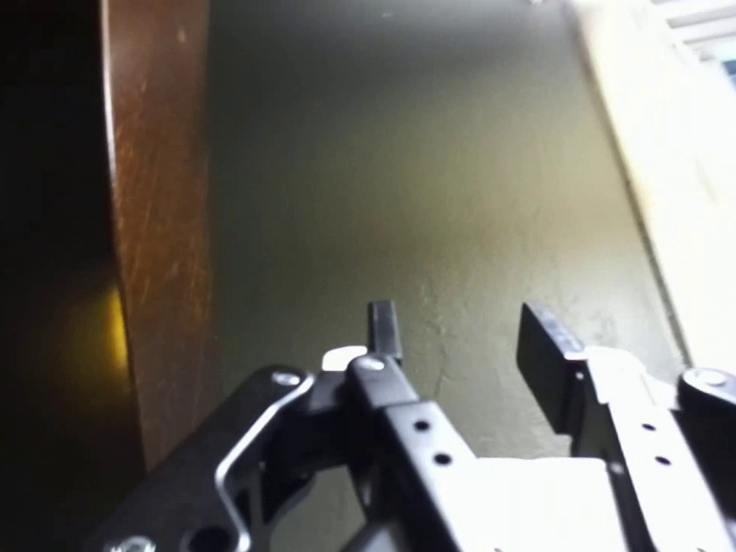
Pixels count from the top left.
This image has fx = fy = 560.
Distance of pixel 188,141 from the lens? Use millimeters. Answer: approx. 238 millimeters
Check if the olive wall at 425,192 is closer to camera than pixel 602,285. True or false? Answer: false
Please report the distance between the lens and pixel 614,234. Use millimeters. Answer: approx. 345 millimeters
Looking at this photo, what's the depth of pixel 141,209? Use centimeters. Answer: approx. 20 centimeters
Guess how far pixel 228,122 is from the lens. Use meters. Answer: approx. 0.48 meters
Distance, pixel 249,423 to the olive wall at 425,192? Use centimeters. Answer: approx. 31 centimeters
